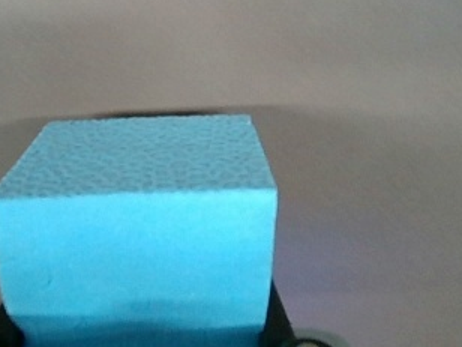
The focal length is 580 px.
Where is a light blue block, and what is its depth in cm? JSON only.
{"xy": [131, 226], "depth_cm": 12.1}
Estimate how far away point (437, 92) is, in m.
0.188
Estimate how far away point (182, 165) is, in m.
0.135
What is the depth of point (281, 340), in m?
0.123
